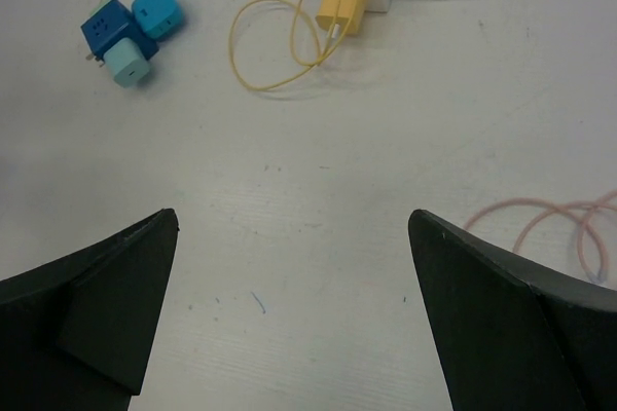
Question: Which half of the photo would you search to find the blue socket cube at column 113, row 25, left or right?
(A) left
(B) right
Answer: A

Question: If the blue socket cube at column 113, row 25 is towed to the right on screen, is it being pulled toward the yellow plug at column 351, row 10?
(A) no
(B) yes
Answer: B

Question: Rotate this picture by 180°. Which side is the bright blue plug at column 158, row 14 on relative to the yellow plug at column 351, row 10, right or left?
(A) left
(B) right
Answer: B

